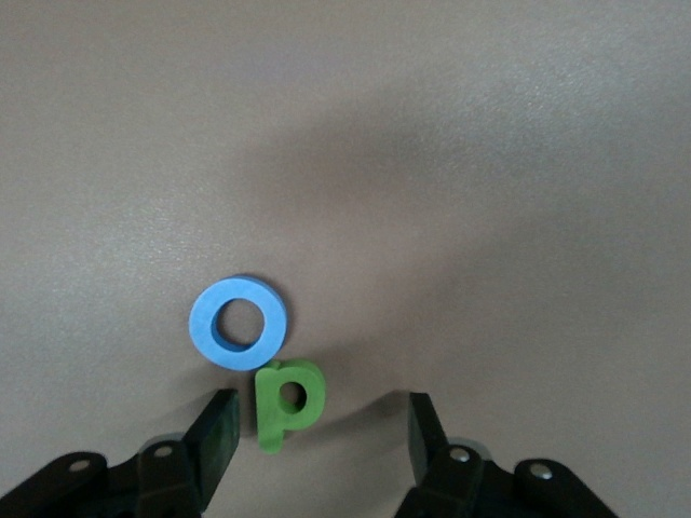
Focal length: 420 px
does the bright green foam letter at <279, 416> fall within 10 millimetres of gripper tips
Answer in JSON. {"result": false}
